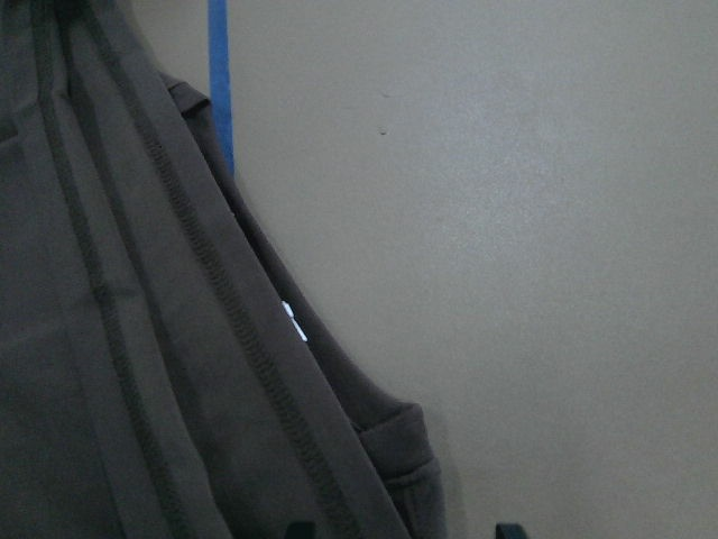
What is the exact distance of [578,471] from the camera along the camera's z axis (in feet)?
0.583

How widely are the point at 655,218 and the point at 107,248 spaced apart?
0.751 ft

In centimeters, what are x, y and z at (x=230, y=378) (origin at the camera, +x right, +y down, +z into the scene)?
(-4.9, 4.2, 19.6)

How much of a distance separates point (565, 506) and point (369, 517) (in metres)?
0.066

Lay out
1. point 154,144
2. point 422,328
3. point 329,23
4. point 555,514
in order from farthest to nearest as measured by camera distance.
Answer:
point 329,23
point 154,144
point 422,328
point 555,514

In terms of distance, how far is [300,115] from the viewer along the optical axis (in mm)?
244

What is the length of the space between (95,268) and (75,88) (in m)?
0.105

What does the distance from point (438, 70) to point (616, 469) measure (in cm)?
18.5

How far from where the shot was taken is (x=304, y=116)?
9.59 inches

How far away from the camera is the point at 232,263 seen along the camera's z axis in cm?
21.4

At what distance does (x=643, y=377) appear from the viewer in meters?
0.188

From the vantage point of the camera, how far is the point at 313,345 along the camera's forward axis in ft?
0.656

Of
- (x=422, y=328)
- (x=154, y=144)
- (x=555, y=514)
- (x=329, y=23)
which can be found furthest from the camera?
(x=329, y=23)

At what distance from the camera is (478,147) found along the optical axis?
230mm

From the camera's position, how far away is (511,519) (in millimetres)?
173

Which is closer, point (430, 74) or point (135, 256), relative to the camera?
point (135, 256)

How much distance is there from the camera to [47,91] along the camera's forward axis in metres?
0.254

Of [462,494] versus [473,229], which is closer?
[462,494]

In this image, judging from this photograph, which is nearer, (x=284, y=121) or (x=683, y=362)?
(x=683, y=362)

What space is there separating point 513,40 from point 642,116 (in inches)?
2.75

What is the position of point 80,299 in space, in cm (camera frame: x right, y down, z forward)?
(-11.5, 1.3, 21.2)

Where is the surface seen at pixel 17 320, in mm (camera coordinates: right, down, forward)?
(-140, 22, 211)

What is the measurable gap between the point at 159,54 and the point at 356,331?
0.179 m
